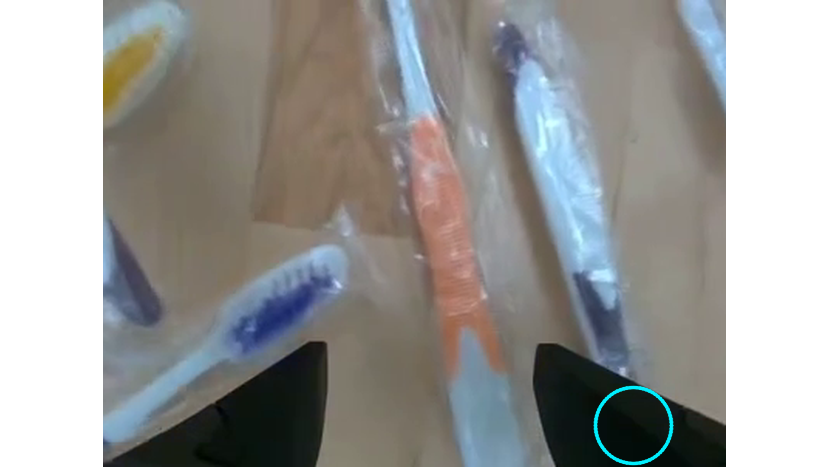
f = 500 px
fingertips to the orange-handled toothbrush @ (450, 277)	0.9in.
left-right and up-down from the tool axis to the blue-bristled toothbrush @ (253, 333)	1.6in left, then 0.1in up.
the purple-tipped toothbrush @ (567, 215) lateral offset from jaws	1.4in right.
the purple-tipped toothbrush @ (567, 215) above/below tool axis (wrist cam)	1.0in up.
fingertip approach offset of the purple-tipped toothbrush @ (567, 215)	1.1in.
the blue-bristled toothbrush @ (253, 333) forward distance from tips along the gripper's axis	0.3in.
